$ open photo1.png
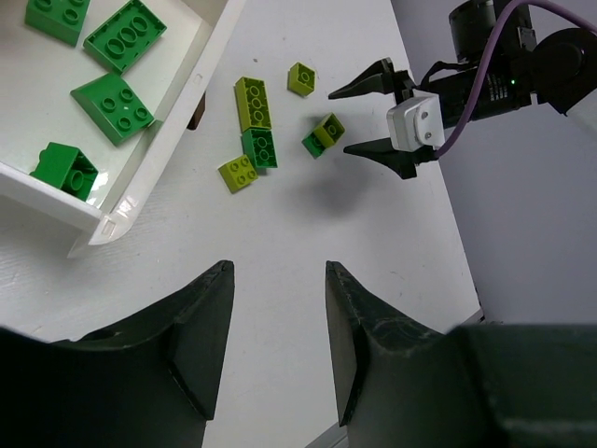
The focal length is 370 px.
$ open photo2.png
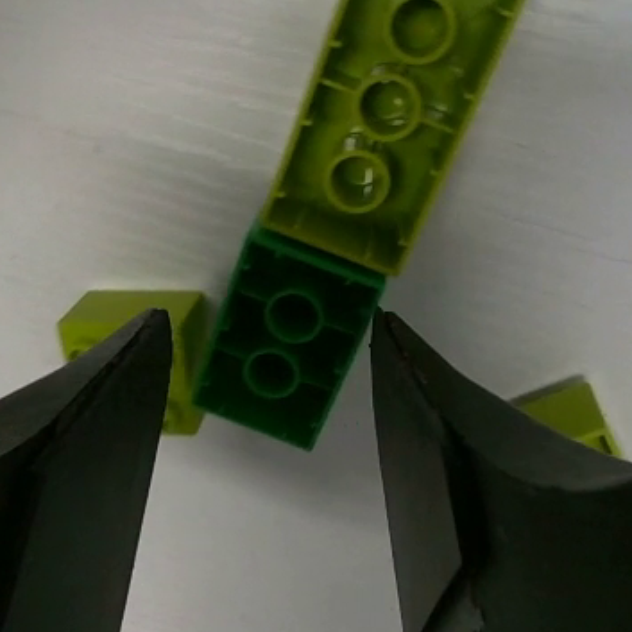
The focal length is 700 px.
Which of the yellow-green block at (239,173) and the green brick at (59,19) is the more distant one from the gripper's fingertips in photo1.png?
yellow-green block
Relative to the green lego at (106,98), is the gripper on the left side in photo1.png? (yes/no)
no
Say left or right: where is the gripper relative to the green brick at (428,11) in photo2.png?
left
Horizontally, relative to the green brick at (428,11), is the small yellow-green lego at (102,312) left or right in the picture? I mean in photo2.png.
left
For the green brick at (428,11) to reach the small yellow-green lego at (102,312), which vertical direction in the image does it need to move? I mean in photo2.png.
down
